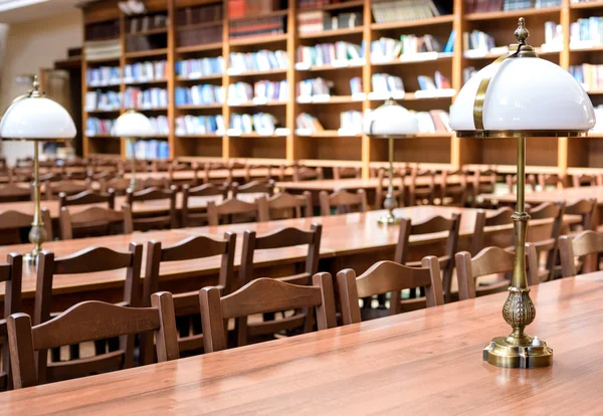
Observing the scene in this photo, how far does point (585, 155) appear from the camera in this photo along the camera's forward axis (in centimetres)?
840

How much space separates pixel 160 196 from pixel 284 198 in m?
0.79

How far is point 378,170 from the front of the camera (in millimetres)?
9086

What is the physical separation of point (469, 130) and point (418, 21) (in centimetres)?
771

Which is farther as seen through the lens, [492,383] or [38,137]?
[38,137]

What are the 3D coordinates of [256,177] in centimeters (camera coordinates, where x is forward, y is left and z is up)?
(888, 45, 31)

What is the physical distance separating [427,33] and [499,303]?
7.56m

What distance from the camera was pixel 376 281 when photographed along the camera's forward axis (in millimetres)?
2297

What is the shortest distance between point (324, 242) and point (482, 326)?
1.74 meters

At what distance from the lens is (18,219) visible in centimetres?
391

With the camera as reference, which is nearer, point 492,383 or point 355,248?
point 492,383

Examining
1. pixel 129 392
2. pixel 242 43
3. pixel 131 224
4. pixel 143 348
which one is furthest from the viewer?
pixel 242 43

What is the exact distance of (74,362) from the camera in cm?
254

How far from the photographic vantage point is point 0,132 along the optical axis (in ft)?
10.6

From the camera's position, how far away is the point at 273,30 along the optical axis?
35.1 ft

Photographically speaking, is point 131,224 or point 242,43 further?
point 242,43

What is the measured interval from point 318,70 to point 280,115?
3.34ft

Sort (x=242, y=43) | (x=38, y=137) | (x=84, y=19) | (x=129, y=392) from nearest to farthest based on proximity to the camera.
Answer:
(x=129, y=392), (x=38, y=137), (x=242, y=43), (x=84, y=19)

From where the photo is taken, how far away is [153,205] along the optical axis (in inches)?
215

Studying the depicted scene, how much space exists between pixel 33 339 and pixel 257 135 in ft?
30.7

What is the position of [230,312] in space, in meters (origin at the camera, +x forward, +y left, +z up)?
(2.01, 0.16, -0.24)

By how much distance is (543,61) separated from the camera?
166 centimetres

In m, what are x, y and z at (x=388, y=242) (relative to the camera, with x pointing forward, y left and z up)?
(3.73, -0.37, -0.15)
